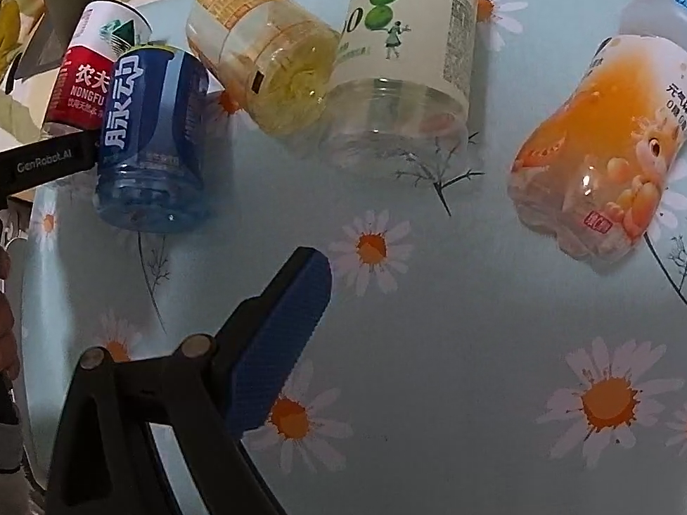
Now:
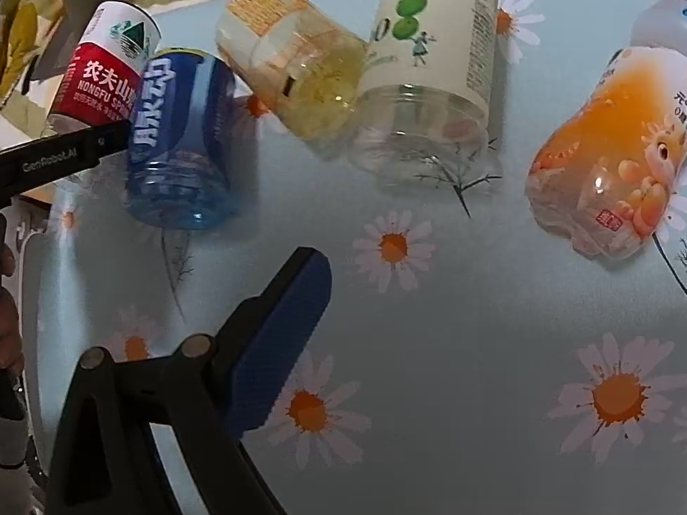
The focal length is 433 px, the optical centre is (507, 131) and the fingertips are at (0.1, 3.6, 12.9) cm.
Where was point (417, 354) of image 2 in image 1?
[399, 360]
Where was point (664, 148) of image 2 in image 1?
[655, 143]
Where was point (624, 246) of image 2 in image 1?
[614, 247]
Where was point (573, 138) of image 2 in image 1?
[558, 135]
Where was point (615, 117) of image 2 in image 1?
[603, 112]
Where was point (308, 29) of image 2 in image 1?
[281, 21]
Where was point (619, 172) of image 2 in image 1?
[607, 170]
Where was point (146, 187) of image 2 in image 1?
[117, 191]
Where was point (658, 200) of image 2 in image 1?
[650, 200]
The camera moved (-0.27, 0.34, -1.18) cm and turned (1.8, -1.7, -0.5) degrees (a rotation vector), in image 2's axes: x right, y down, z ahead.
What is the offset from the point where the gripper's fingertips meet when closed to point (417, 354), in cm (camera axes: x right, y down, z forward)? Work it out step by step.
Match in image 1: (399, 360)
Lens distortion: too large to triangulate
Depth ~ 18.3 cm
Right of the camera ~ -4.3 cm
Down from the camera ~ 10.6 cm
From the fingertips = (right, down, depth) - fingertips = (-4.3, 10.6, 18.3) - (0.1, 3.6, 12.9) = (-4.4, 7.0, 5.4) cm
Between the fingers? no
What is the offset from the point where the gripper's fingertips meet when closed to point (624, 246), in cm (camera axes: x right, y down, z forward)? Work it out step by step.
Match in image 1: (614, 247)
Lens distortion: small
Without the rotation = (614, 247) rotated by (-1.8, 1.7, 0.5) degrees = (628, 264)
Disparity in y = 264 - 246 = 18 px
Pixels from centre = 264 - 131 = 133 px
Depth = (focal length * move down - pixels from centre * move ahead) / disparity = (433 * 0.34 - 133 * (-1.18)) / 18 = (147.22 - (-156.94)) / 18 = 304.16 / 18 = 16.9 cm
Right of the camera ~ 4.8 cm
Down from the camera ~ 4.7 cm
From the fingertips = (right, down, depth) - fingertips = (4.8, 4.7, 16.9) - (0.1, 3.6, 12.9) = (4.7, 1.1, 4.0) cm
Between the fingers? no
